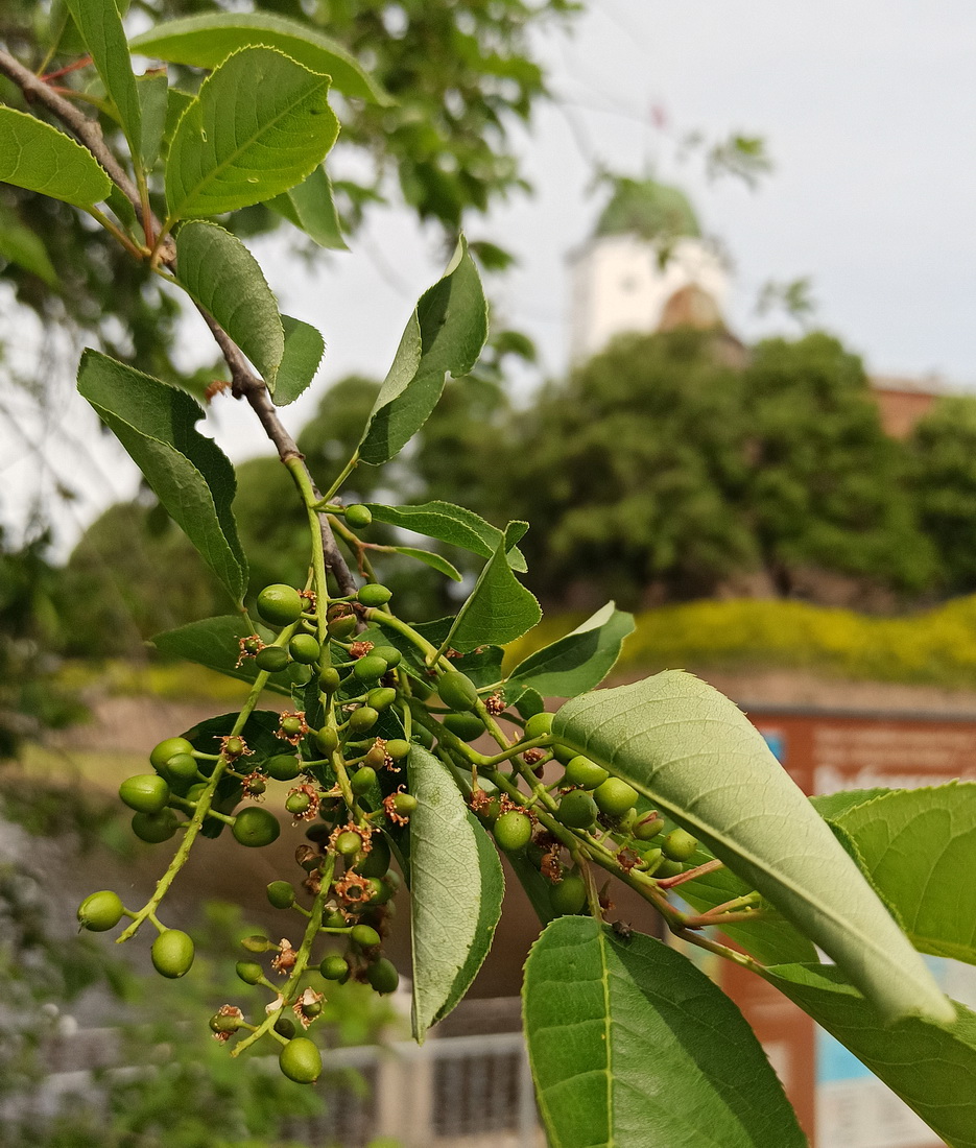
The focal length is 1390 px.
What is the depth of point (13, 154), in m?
0.245
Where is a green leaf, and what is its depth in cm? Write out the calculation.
Location: (753, 822)
Edge pixels: (597, 691), (949, 1019)
Size in the image = sqrt((949 - 597)**2 + (1019 - 691)**2) = 481 px
Real size ~ 6.6 cm
Distance = focal length * real size / size in the image = 1390 * 6.6 / 481 = 19.1 cm
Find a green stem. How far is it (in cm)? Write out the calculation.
Location: (194, 818)
Edge pixels: (121, 942), (265, 674)
Size in the image = sqrt((265 - 121)**2 + (942 - 674)**2) = 304 px
Real size ~ 4.9 cm
Distance = focal length * real size / size in the image = 1390 * 4.9 / 304 = 22.4 cm
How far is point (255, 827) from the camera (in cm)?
23.9
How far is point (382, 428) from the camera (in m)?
0.264
